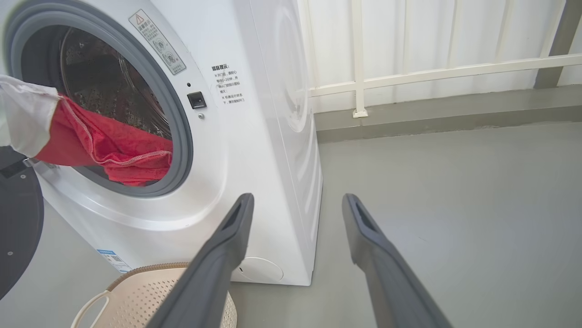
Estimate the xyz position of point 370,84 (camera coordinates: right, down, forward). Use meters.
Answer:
(0.334, -0.323, 0.922)

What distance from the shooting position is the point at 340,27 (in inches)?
33.60

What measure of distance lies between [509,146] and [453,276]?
0.574 m

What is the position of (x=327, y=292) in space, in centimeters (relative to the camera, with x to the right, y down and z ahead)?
(7.9, 27.6, 47.1)

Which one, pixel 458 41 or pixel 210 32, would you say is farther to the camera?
pixel 458 41

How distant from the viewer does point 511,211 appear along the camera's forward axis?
1.740ft

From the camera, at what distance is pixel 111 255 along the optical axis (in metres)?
0.556

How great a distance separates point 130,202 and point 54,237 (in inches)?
30.58

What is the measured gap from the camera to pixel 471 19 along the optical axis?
789 mm

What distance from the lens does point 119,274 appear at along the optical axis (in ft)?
2.071

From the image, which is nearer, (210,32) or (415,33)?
(210,32)

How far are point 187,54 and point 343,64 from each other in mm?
798

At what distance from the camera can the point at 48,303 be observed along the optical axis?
0.589 metres

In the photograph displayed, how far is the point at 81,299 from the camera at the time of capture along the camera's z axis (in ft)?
1.920

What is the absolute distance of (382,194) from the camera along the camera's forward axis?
67.6cm

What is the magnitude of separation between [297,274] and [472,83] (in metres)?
1.093

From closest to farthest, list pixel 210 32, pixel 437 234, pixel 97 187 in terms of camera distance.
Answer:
pixel 210 32
pixel 97 187
pixel 437 234

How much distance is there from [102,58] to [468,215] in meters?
0.951

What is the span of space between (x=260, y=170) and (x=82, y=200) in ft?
1.385

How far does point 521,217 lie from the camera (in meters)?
0.510

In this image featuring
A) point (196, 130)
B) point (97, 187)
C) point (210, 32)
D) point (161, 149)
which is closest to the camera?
point (210, 32)

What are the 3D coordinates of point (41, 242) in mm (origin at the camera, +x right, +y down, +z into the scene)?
(-997, 321, 837)

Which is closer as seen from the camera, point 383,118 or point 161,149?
point 161,149
